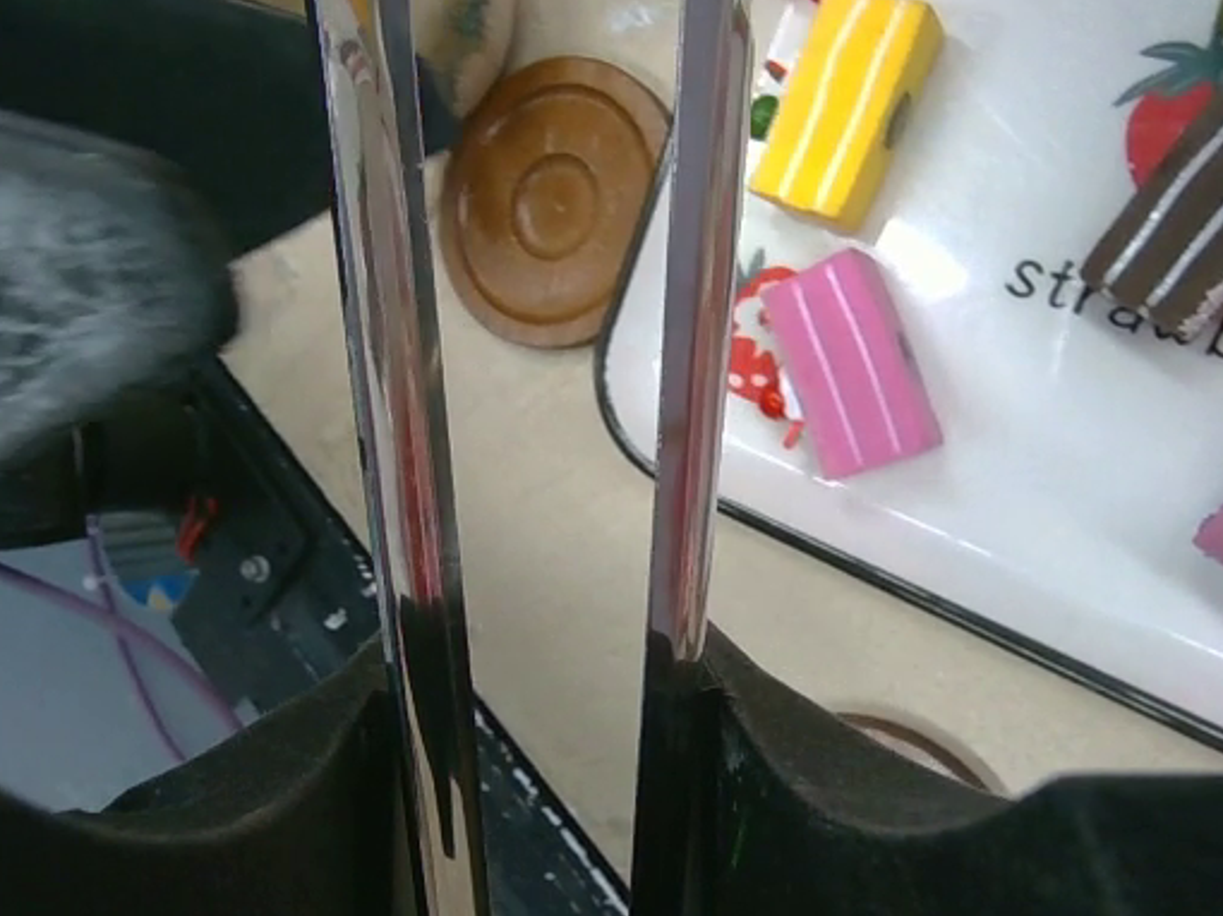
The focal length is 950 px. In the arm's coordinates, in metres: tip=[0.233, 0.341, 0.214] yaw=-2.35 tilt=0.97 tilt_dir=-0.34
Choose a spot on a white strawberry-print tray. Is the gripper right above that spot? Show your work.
White strawberry-print tray: pixel (1101, 432)
Where the gripper would land: (861, 533)
Offset right in the picture ≈ 0.069 m
Offset up in the picture ≈ 0.032 m
Picture right, in the arm's axes = (cos(yaw), sin(yaw)) = (cos(-2.35), sin(-2.35)) = (-0.703, -0.711)
Picture up, in the arm's axes = (-sin(yaw), cos(yaw)) = (0.711, -0.703)
Move = offset right × picture right + offset up × picture up = 0.069 × (-0.703, -0.711) + 0.032 × (0.711, -0.703) = (-0.026, -0.072) m
Goal = tip + move = (0.233, 0.341) + (-0.026, -0.072) = (0.207, 0.269) m
Length of the move = √((-0.026)² + (-0.072)²) = 0.077 m
Lined up (within 0.02 m)? 0.077 ≥ 0.02, so no
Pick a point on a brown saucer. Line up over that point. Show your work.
Brown saucer: pixel (552, 169)
Where the gripper would land: (861, 533)
Offset right in the picture ≈ -0.118 m
Offset up in the picture ≈ 0.138 m
Picture right, in the arm's axes = (cos(yaw), sin(yaw)) = (cos(-2.35), sin(-2.35)) = (-0.703, -0.711)
Picture up, in the arm's axes = (-sin(yaw), cos(yaw)) = (0.711, -0.703)
Move = offset right × picture right + offset up × picture up = -0.118 × (-0.703, -0.711) + 0.138 × (0.711, -0.703) = (0.181, -0.013) m
Goal = tip + move = (0.233, 0.341) + (0.181, -0.013) = (0.414, 0.328) m
Length of the move = √(0.181² + (-0.013)²) = 0.181 m
Lined up to begin with (within 0.02 m)? 0.181 ≥ 0.02, so no
